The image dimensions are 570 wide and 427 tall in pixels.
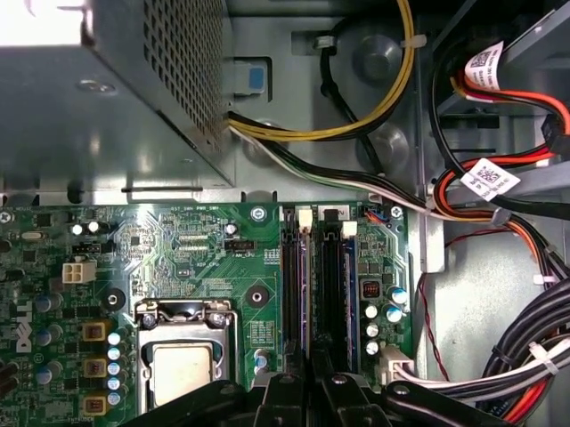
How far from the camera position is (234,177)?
0.194 metres

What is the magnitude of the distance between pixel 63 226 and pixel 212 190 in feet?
0.262

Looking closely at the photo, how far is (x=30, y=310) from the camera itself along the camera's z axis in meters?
0.181

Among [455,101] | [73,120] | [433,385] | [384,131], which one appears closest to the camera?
[73,120]

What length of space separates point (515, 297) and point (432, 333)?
2.42 inches

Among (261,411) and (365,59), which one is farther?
(365,59)

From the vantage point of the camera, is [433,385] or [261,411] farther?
[433,385]

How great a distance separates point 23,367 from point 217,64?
180 millimetres

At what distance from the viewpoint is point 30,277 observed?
0.598 feet

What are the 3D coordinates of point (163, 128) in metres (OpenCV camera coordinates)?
(-0.029, -0.021, 0.083)

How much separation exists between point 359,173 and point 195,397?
13.2cm

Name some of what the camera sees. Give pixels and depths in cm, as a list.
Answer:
- processor socket [182,356]: 17.6 cm

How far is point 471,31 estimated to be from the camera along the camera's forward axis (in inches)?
5.12

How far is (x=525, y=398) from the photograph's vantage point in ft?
0.435

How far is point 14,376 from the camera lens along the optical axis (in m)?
0.180

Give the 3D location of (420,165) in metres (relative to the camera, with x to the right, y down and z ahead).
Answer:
(0.075, -0.029, 0.194)

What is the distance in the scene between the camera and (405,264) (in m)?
0.186

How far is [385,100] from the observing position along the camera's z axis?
152 mm
